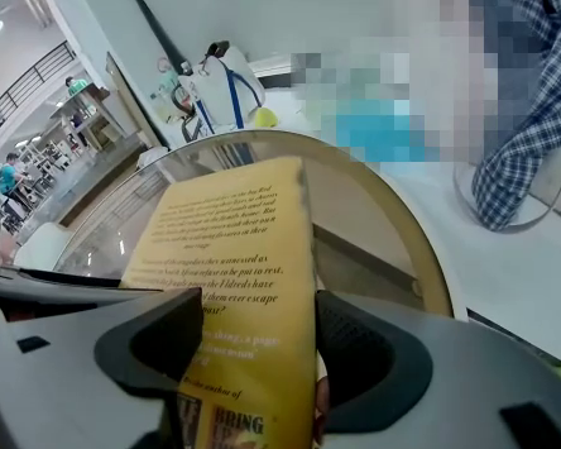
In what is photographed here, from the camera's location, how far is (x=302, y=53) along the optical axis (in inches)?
14.39

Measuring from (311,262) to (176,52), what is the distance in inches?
51.15

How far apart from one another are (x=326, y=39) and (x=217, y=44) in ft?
1.157

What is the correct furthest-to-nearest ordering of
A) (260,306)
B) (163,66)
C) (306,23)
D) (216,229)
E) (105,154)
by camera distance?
(105,154)
(163,66)
(306,23)
(216,229)
(260,306)

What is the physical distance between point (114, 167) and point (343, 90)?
2.075 metres

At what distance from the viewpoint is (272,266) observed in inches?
4.31

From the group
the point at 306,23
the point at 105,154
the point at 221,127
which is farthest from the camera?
the point at 105,154

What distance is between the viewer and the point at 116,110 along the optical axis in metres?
1.359

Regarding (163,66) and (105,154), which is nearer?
(163,66)

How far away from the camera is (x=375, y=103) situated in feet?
0.879

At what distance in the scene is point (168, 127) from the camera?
0.825 metres

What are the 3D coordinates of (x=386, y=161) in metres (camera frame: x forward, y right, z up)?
(0.249, 0.153, 0.086)

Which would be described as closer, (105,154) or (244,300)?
(244,300)

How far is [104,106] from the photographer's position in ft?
4.104

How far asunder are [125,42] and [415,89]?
1275 mm

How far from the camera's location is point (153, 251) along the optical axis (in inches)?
4.92

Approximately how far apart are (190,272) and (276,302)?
0.058m

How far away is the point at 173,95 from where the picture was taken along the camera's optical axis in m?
0.602

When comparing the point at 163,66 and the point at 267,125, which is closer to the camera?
the point at 267,125

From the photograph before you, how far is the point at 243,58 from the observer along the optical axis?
356mm

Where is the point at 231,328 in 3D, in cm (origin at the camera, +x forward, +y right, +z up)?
(9.7, -2.5, -5.7)

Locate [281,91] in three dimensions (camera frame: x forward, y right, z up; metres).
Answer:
(0.539, 0.013, 0.436)

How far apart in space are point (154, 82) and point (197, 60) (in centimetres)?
29.8
